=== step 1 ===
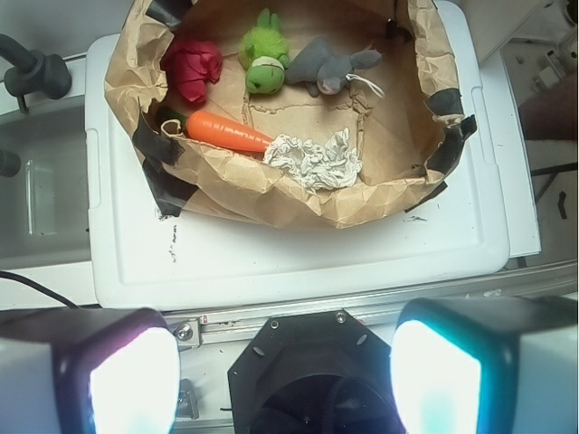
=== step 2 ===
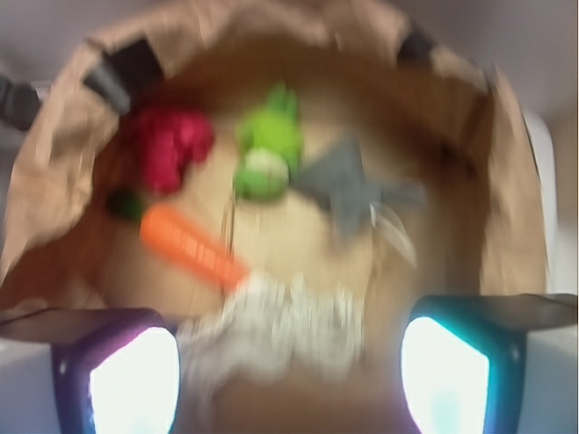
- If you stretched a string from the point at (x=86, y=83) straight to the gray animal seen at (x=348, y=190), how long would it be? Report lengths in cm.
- Roughly 17.7cm.
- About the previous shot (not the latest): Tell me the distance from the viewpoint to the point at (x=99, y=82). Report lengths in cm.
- Estimated at 35.3cm.
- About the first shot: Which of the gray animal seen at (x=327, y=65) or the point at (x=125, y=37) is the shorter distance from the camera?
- The point at (x=125, y=37) is closest.
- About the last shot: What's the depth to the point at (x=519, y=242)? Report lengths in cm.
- 13.0cm or so.
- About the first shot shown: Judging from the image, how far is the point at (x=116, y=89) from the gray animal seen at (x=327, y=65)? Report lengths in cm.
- Just about 19.8cm.
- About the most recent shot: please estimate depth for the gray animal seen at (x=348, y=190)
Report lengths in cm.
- Approximately 22.2cm.
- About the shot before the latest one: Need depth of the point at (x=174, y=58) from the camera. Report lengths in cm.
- The depth is 29.8cm.
